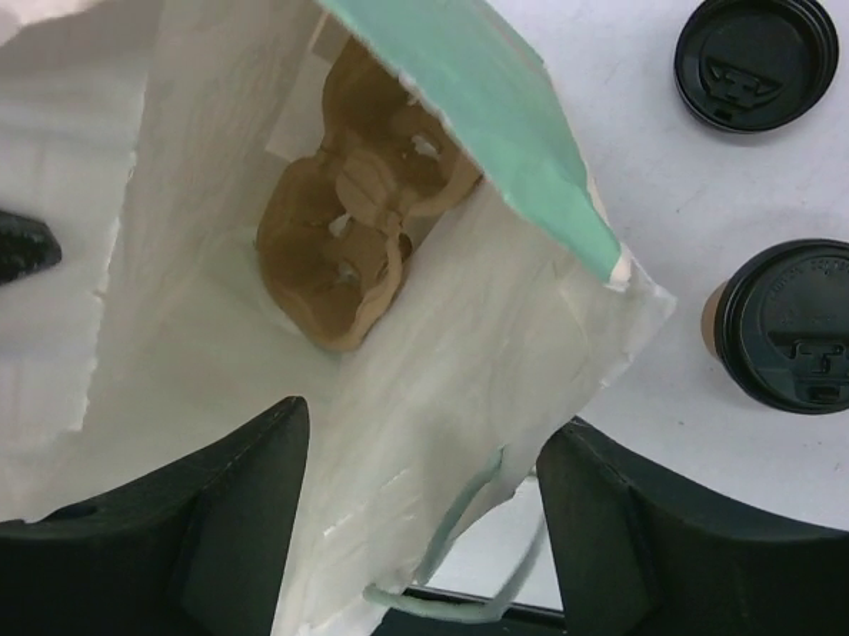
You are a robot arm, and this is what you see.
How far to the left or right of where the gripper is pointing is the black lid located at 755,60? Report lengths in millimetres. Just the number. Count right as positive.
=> 207
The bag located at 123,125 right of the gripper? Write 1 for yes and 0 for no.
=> 0
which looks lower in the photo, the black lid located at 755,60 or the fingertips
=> the fingertips
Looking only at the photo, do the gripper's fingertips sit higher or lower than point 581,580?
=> higher
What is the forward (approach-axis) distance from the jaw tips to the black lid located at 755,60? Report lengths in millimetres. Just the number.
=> 278
